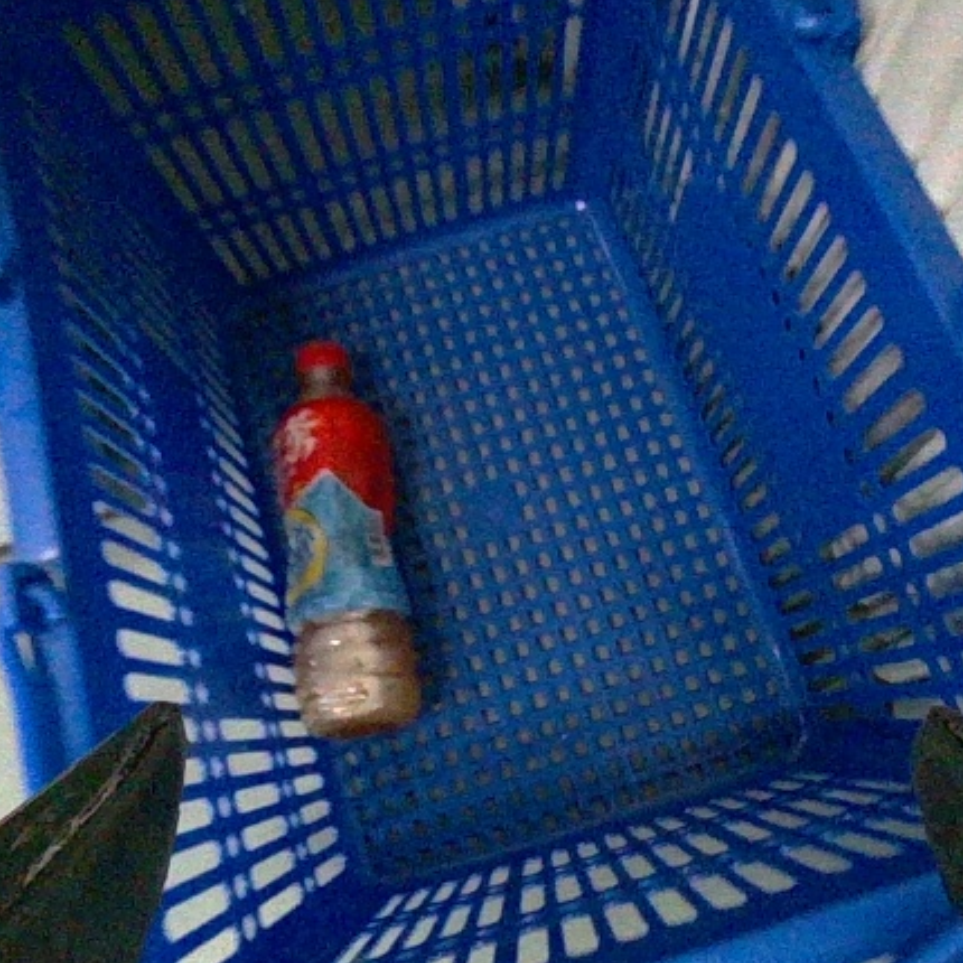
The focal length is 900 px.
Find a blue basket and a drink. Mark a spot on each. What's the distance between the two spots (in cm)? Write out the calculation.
Blue basket: at (753, 493), depth: about 48.8 cm
Drink: at (357, 664), depth: about 44.9 cm
Offset across the image: about 22.9 cm
Depth offset = 48.8 - 44.9 = 3.9 cm
Distance = sqrt(offset across the image^2 + depth offset^2) = sqrt(22.9^2 + 3.9^2) = 23.2 cm
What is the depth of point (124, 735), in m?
0.09
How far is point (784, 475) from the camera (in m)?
0.44
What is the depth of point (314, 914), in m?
0.40
